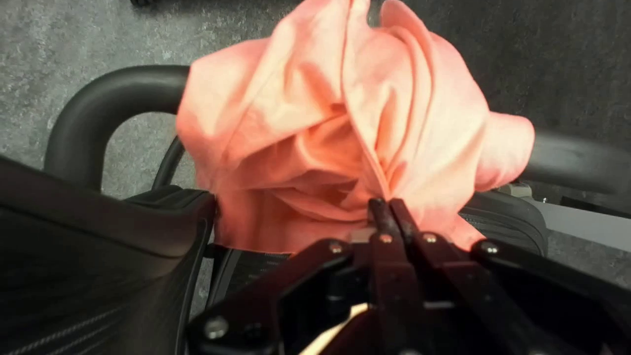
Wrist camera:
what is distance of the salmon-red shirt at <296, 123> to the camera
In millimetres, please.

About 164 mm.

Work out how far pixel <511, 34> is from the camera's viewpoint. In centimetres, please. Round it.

About 89 cm.

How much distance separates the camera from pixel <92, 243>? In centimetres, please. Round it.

About 15 cm.

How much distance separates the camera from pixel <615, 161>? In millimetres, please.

About 219 mm.

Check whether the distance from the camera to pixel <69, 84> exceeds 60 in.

No.

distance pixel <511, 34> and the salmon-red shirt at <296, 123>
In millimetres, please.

About 939 mm.

